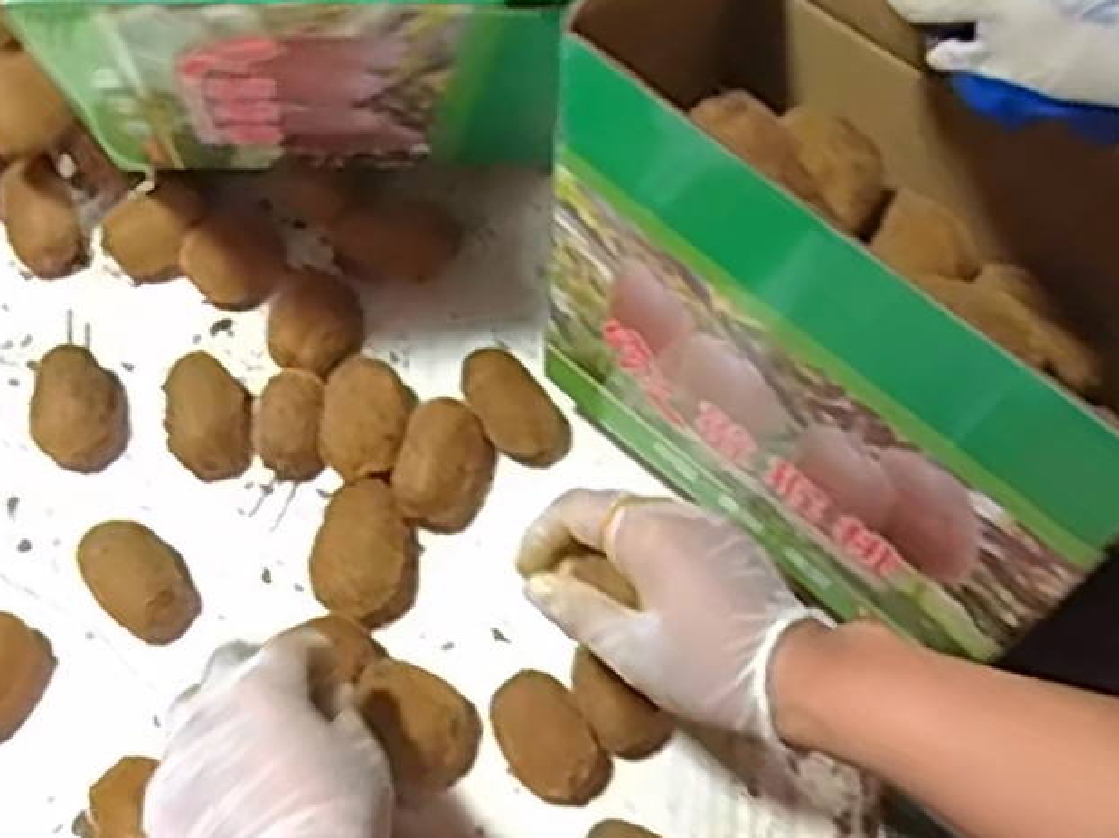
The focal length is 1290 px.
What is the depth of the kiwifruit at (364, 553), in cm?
62.2
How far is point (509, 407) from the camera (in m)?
0.645
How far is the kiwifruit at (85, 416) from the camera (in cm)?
66.3
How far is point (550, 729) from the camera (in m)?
0.569
